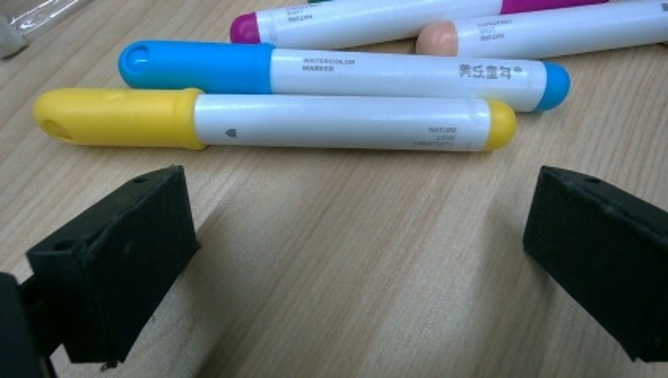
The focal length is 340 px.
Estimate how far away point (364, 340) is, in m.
0.086
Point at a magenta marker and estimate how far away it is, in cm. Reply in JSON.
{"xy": [328, 25], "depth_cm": 10.9}
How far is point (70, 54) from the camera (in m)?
0.120
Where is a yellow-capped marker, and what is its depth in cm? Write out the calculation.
Pixel: (186, 118)
Endpoints: (35, 117), (515, 123)
Span in pixels = √((515 − 35)² + (123 − 117)²) = 480 px
Actual span ≈ 13.4 cm
Depth = focal length × actual span / span in pixels = 340 × 13.4 / 480 = 9.5 cm
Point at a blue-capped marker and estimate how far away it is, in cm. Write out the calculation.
Pixel: (215, 66)
Endpoints: (120, 61), (568, 88)
Span in pixels = √((568 − 120)² + (88 − 61)²) = 449 px
Actual span ≈ 13.4 cm
Depth = focal length × actual span / span in pixels = 340 × 13.4 / 449 = 10.1 cm
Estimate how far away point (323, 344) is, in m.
0.086
